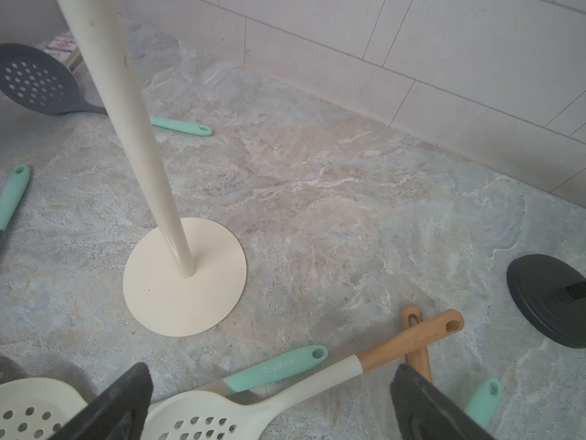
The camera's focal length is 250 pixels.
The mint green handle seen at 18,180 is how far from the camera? 33.2cm.
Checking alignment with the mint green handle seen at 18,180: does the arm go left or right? Left.
